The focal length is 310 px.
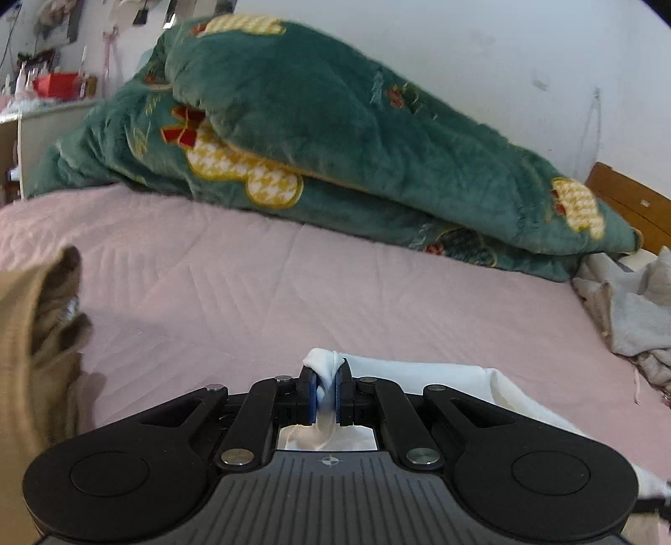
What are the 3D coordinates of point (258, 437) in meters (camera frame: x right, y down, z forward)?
(-0.017, 0.035, 0.067)

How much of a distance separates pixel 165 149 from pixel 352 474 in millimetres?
546

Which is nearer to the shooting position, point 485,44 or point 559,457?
point 559,457

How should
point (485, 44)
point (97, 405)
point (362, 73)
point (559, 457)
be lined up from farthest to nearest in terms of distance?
point (485, 44) > point (362, 73) > point (97, 405) > point (559, 457)

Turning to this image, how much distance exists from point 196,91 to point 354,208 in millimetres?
325

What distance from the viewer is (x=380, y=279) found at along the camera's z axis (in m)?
0.431

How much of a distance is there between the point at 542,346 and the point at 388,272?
26.7cm

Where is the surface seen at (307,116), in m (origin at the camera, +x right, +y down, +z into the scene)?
(-0.035, -0.254, 0.411)

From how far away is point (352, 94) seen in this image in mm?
468

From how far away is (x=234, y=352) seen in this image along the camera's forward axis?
25.3 centimetres

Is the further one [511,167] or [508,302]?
[511,167]

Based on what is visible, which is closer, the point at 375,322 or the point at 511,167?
the point at 375,322

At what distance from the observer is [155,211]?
1.417ft

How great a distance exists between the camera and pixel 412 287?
43.6 cm

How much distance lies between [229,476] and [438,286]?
0.450m

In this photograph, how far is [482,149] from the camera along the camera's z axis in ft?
1.823

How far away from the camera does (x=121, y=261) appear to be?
0.309m

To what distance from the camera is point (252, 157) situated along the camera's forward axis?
447 millimetres

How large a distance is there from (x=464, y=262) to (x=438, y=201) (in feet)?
0.518

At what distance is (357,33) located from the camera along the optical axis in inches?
32.19

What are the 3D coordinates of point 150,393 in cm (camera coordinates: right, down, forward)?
(-13.1, 7.6, 19.2)

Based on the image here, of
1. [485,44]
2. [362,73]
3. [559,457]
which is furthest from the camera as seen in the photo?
[485,44]

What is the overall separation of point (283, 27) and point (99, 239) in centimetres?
53.6
